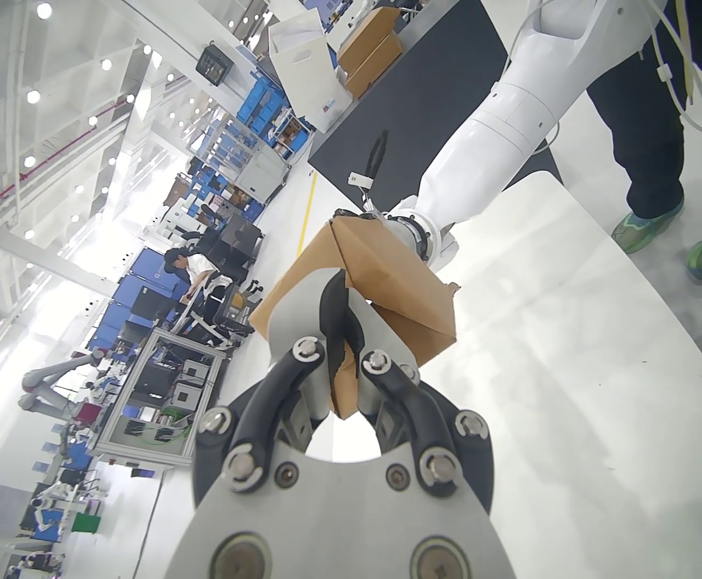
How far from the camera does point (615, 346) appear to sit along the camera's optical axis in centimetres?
30.5

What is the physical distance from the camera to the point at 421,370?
50.0 centimetres

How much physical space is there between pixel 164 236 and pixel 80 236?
398.9cm

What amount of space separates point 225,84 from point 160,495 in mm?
7949

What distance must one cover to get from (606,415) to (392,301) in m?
0.351

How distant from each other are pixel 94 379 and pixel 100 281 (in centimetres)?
228.9

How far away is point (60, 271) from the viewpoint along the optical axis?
5474 mm

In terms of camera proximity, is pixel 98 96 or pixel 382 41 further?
pixel 98 96

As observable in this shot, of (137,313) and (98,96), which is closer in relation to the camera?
(137,313)

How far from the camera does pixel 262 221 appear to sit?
5.581 meters

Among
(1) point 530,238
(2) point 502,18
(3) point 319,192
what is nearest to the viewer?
(1) point 530,238

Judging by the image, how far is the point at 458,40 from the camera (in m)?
0.743

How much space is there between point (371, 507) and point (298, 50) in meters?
1.205

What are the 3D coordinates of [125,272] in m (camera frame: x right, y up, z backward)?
(-5.274, 0.505, -6.160)

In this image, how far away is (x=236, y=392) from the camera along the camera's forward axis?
261.0cm

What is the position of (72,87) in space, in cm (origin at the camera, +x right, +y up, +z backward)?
(-591.9, 450.3, -503.1)

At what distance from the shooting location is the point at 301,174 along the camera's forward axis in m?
5.064

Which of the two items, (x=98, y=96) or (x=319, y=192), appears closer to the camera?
(x=319, y=192)

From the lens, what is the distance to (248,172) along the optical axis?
561.8 cm

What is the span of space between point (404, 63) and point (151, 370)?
382.7 cm

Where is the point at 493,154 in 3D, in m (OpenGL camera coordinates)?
(0.159, 0.146, -0.269)

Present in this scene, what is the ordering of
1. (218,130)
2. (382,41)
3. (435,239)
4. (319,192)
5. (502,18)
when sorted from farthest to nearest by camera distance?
(218,130) → (319,192) → (502,18) → (382,41) → (435,239)

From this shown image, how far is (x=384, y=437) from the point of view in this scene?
85mm
